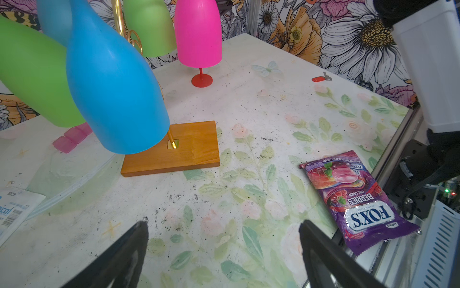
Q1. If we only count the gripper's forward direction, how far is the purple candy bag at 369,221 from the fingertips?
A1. Around 5.1 in to go.

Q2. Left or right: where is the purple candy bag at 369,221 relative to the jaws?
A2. Confirmed: right.

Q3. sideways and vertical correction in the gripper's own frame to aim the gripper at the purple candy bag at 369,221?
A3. It's 10.0 in right and 6.3 in down.

